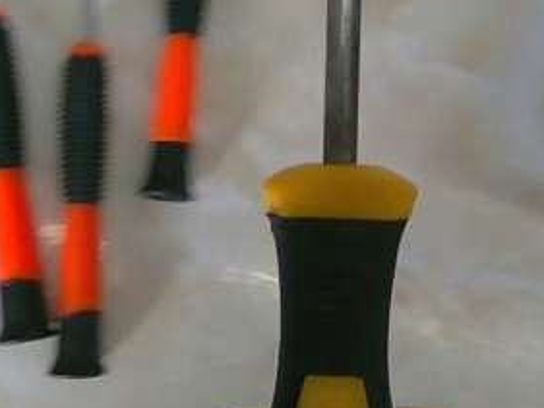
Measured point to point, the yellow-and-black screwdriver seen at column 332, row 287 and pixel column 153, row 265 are 15 cm apart.
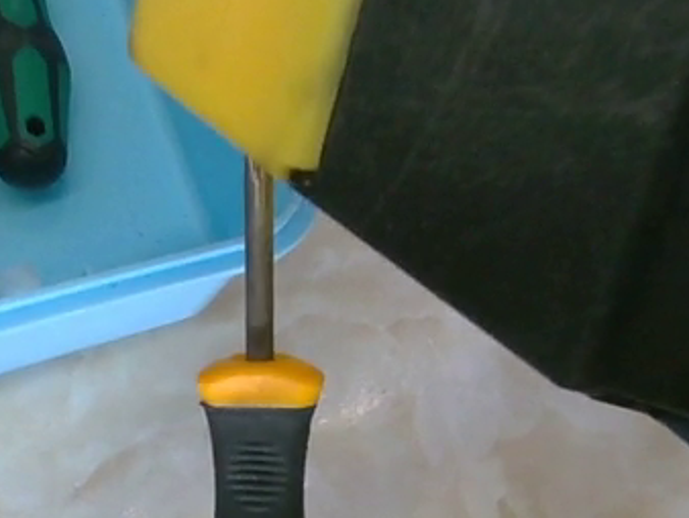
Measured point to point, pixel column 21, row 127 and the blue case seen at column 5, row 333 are 8 cm apart.
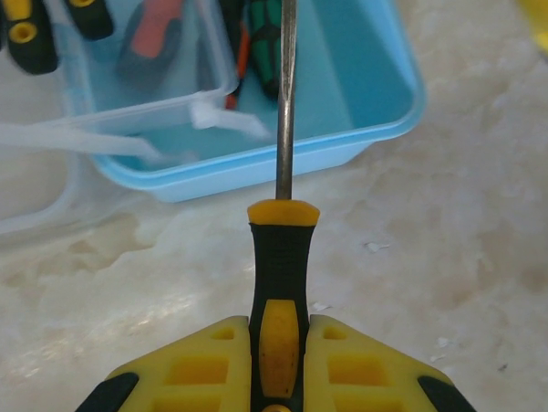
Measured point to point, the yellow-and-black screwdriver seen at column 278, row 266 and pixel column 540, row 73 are 31 cm apart.
